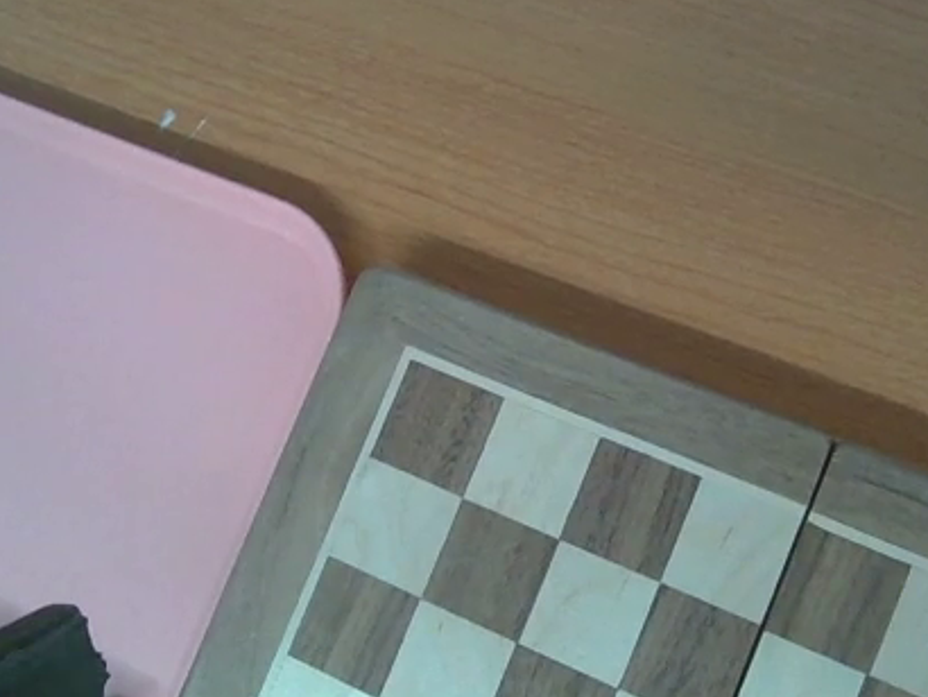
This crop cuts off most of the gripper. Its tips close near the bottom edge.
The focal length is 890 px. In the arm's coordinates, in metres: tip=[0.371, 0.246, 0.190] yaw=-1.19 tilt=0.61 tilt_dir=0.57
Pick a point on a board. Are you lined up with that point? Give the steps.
Board: at (571, 614)
Spot straight below the gripper: (611, 565)
Gap right in the picture ≈ -0.011 m
Gap up in the picture ≈ -0.013 m
Picture right, in the arm's axes = (cos(yaw), sin(yaw)) = (cos(-1.19), sin(-1.19)) = (0.372, -0.928)
Picture up, in the arm's axes = (-sin(yaw), cos(yaw)) = (0.928, 0.372)
Move = gap right · picture right + gap up · picture up = -0.011 · (0.372, -0.928) + (-0.013) · (0.928, 0.372) = (-0.016, 0.005) m
New position = tip + move = (0.371, 0.246) + (-0.016, 0.005) = (0.355, 0.251) m
Length of the move = √((-0.016)² + 0.005²) = 0.017 m
Lined up (within 0.02 m)? 0.017 < 0.02, so yes
